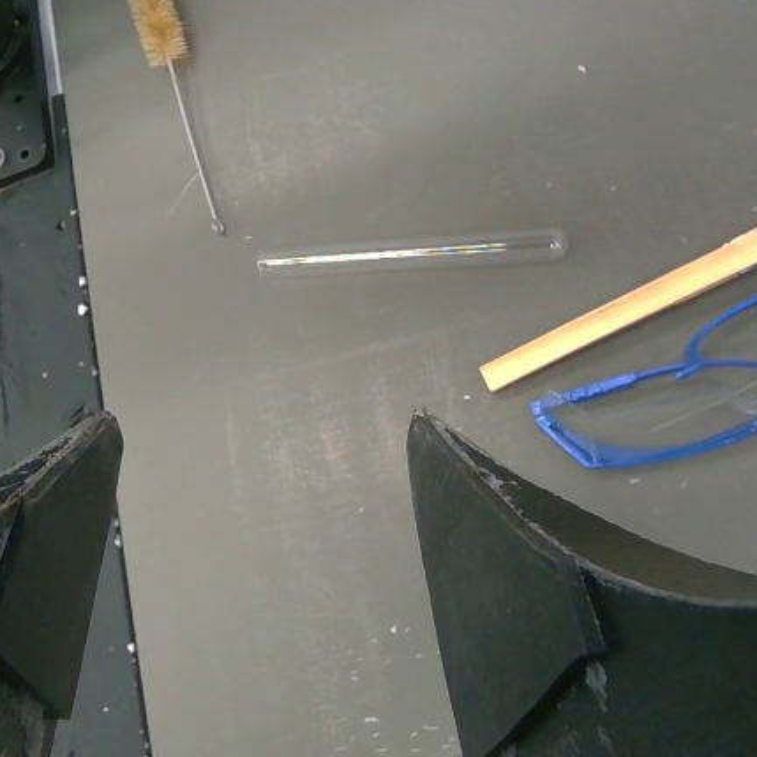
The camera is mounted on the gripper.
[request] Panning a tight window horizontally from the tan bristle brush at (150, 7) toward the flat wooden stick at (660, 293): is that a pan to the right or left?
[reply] right
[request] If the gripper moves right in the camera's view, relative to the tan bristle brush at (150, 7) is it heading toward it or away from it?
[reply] away from it
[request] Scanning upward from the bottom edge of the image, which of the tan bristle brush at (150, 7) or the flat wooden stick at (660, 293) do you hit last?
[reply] the tan bristle brush
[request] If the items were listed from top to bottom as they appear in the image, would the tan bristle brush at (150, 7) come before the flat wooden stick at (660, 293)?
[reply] yes
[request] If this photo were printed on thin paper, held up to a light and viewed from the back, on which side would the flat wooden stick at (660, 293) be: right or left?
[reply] left
